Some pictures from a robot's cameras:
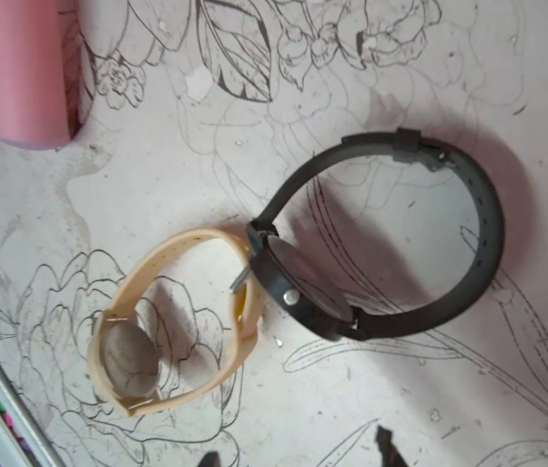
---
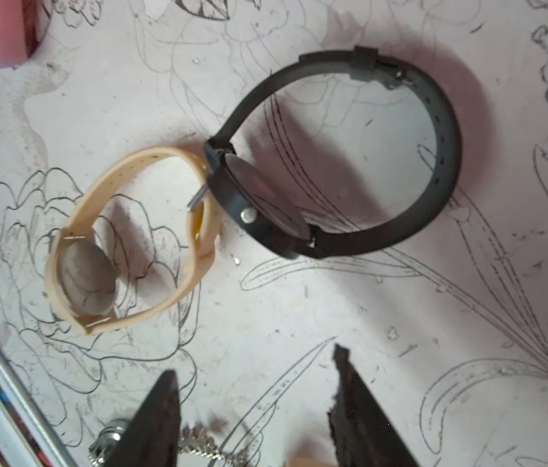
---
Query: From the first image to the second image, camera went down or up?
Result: down
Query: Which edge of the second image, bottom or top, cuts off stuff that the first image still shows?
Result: top
